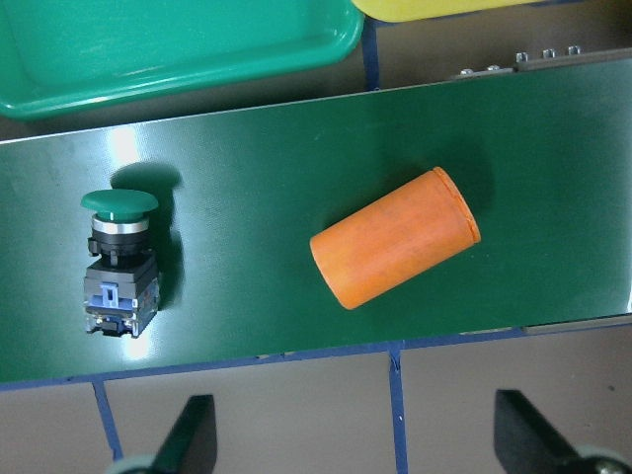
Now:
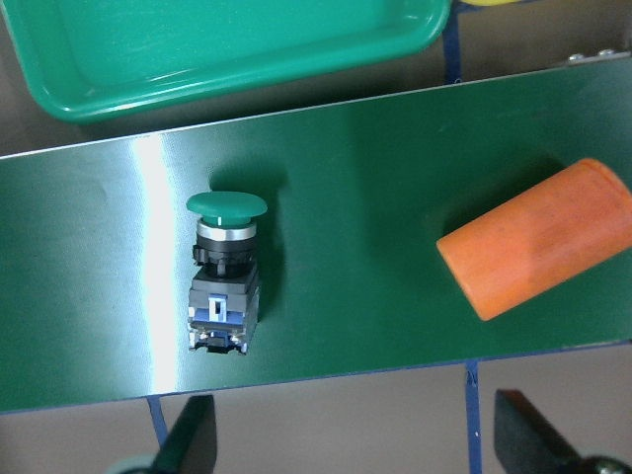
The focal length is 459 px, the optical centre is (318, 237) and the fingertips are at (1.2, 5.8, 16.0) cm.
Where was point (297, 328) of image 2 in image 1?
[195, 315]
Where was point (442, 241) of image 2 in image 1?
[314, 238]
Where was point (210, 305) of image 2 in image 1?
[103, 292]
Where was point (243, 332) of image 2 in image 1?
[133, 317]
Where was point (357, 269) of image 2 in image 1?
[249, 261]
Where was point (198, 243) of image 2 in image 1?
[93, 236]
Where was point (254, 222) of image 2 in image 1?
[146, 217]
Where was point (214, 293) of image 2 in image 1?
[106, 282]
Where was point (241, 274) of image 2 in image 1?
[134, 264]
